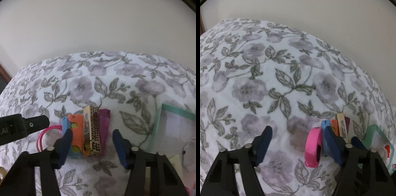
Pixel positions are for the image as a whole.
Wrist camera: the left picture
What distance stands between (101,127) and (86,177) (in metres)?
0.09

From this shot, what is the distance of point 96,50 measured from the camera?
335 millimetres

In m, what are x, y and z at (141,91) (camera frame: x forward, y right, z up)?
(0.175, 0.089, 0.015)

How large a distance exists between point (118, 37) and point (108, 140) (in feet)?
1.04

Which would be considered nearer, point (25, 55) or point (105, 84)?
point (105, 84)

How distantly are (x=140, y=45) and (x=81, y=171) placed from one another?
14.77 inches

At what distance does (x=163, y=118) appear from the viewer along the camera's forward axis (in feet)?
0.42

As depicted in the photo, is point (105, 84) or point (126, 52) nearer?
point (105, 84)

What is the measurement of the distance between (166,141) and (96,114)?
131 millimetres

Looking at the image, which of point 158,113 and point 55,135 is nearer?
point 158,113

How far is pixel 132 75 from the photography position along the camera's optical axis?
20.7cm

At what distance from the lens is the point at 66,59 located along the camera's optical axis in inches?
13.25

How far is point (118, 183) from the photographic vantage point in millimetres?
89

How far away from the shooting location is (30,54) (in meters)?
0.46

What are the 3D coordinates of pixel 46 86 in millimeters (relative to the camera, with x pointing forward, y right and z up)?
(261, -163, 41)

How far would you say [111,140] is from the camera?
0.13 meters

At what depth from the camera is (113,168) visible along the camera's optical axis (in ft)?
0.35
